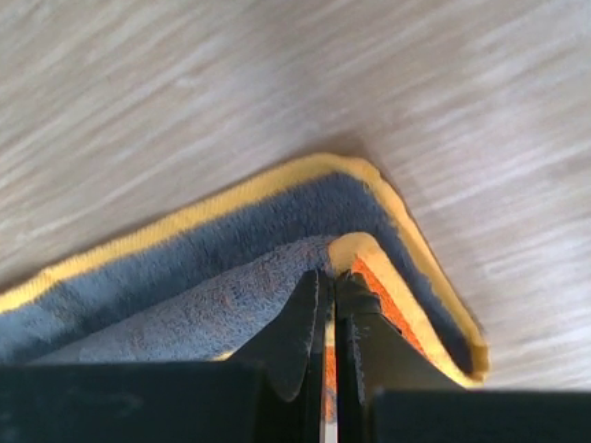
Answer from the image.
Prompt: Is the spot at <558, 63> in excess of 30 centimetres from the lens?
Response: nope

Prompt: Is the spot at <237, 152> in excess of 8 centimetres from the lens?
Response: yep

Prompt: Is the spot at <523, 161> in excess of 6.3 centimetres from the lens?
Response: yep

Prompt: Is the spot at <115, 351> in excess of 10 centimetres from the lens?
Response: yep

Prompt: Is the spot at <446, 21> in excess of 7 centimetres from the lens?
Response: yep

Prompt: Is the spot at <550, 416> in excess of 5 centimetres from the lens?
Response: nope

